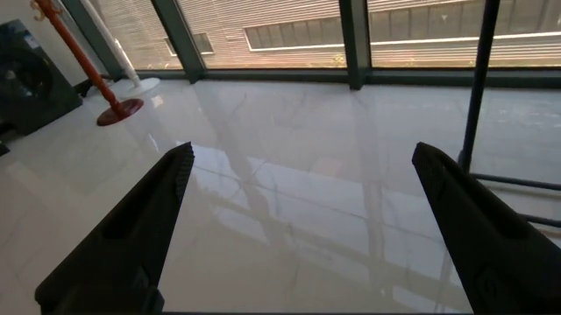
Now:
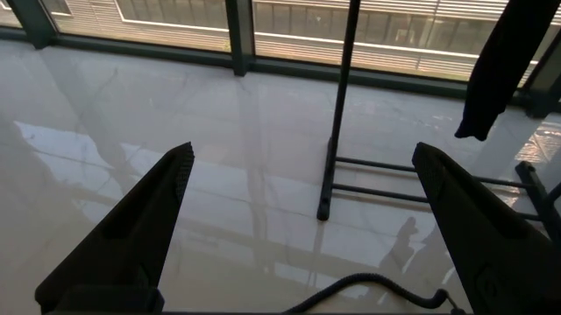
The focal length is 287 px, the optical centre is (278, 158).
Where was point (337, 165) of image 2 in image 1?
hidden
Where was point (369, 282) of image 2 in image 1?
out of view
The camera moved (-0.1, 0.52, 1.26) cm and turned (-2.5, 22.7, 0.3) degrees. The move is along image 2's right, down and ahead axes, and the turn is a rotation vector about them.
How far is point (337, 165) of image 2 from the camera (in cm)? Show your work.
In image 1: hidden, so can't triangulate
Depth ~ 106.6 cm
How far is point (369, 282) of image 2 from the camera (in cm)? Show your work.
In image 1: out of view, so can't triangulate
Depth ~ 75.2 cm
